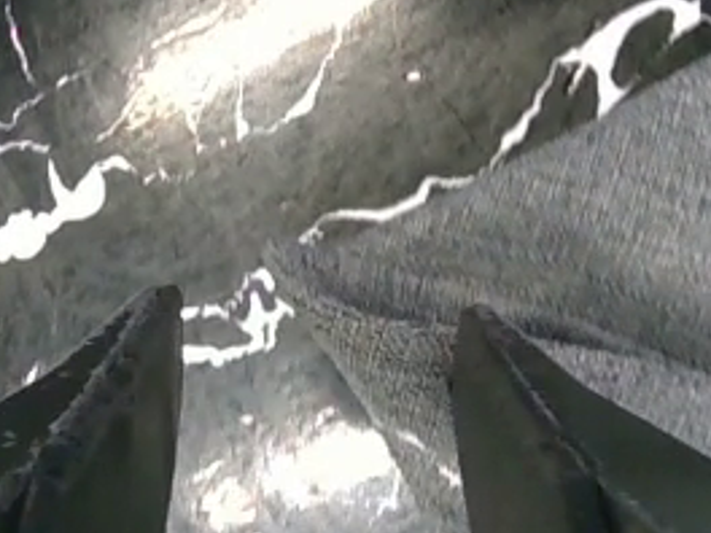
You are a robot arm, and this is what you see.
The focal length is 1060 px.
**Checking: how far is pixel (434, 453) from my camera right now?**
The camera is 163 millimetres from pixel (434, 453).

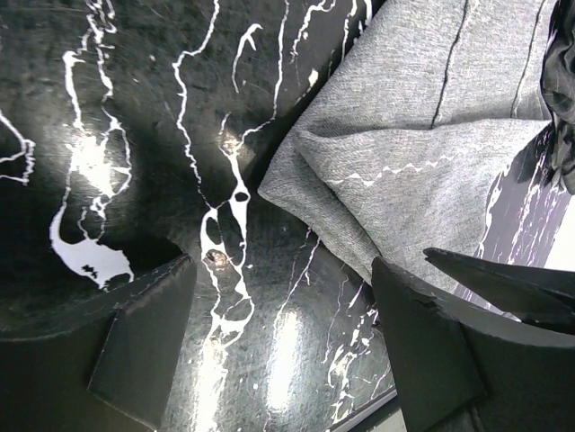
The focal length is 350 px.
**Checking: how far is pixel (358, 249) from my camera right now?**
The camera is 202 millimetres from pixel (358, 249).

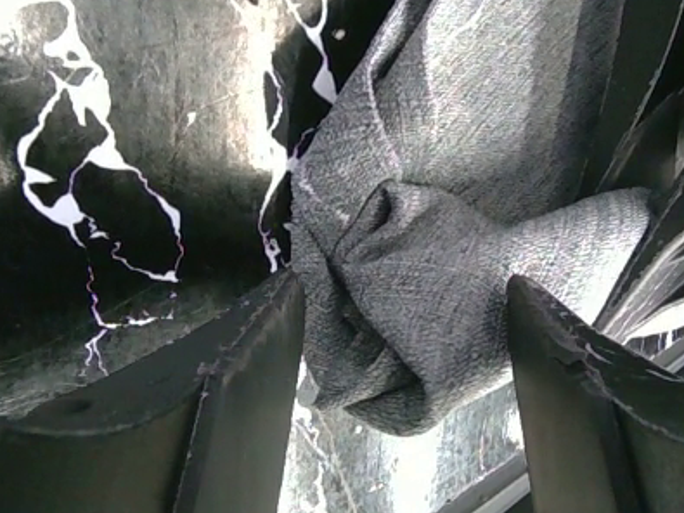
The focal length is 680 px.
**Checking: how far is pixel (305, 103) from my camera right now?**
The camera is 151 millimetres from pixel (305, 103).

